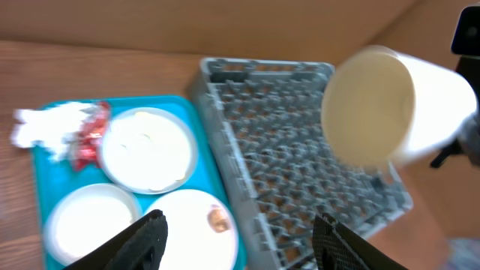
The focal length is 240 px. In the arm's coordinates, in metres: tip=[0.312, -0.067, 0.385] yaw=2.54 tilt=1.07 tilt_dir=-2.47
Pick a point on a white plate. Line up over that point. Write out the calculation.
White plate: at (148, 154)
Spot straight below the gripper: (122, 264)
Gap right in the picture ≈ 0.002 m
Gap up in the picture ≈ 0.197 m
Picture right, in the arm's axes = (cos(yaw), sin(yaw)) = (cos(2.54), sin(2.54)) = (-0.824, 0.566)
Picture up, in the arm's axes = (-sin(yaw), cos(yaw)) = (-0.566, -0.824)
Move = gap right × picture right + gap up × picture up = 0.002 × (-0.824, 0.566) + 0.197 × (-0.566, -0.824) = (-0.113, -0.161) m
Target = tip + move = (0.312, -0.067) + (-0.113, -0.161) = (0.199, -0.228) m
Distance to move = √((-0.113)² + (-0.161)²) = 0.197 m
Lined up already (within 0.02 m)? 0.197 ≥ 0.02, so no
